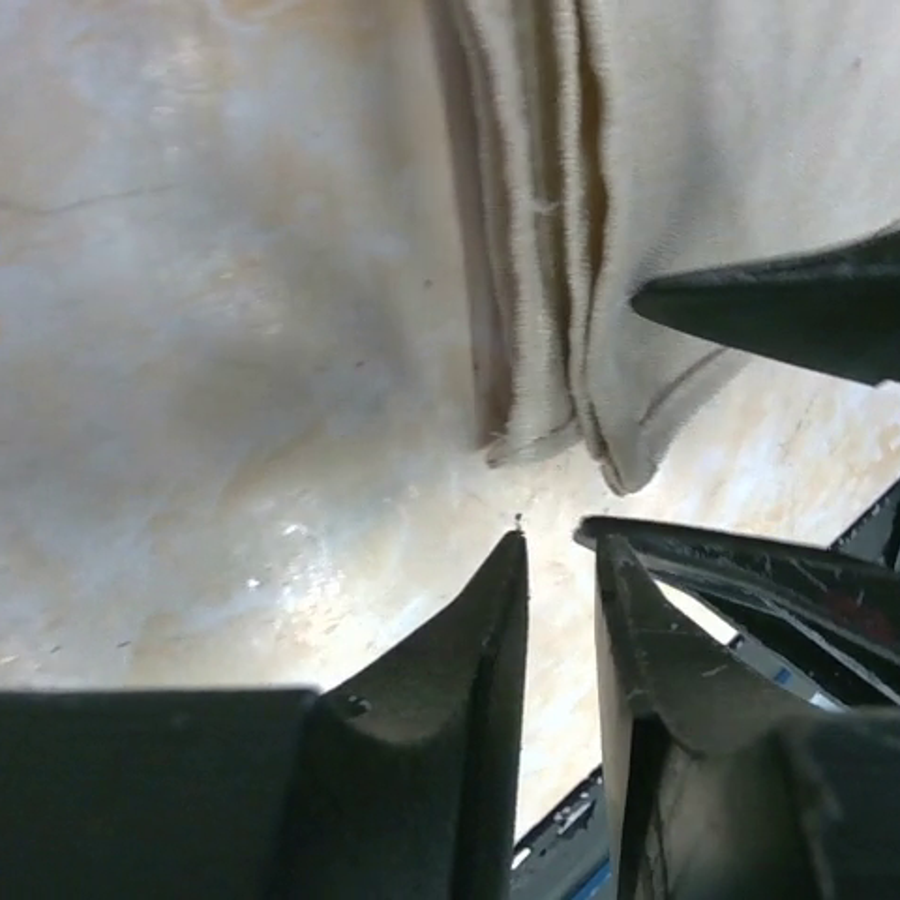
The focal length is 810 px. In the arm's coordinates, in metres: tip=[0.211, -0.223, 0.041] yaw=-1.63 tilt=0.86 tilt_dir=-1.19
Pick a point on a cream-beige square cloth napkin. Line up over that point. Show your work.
Cream-beige square cloth napkin: at (705, 132)
Going straight down, the gripper lands at: (454, 490)
Gap right in the picture ≈ 0.071 m
Gap up in the picture ≈ 0.062 m
Picture right, in the arm's axes = (cos(yaw), sin(yaw)) = (cos(-1.63), sin(-1.63)) = (-0.059, -0.998)
Picture up, in the arm's axes = (-sin(yaw), cos(yaw)) = (0.998, -0.059)
Move = gap right × picture right + gap up × picture up = 0.071 × (-0.059, -0.998) + 0.062 × (0.998, -0.059) = (0.058, -0.075) m
Target = tip + move = (0.211, -0.223) + (0.058, -0.075) = (0.269, -0.298) m
Distance to move = √(0.058² + (-0.075)²) = 0.095 m
Lined up already (within 0.02 m)? 0.095 ≥ 0.02, so no
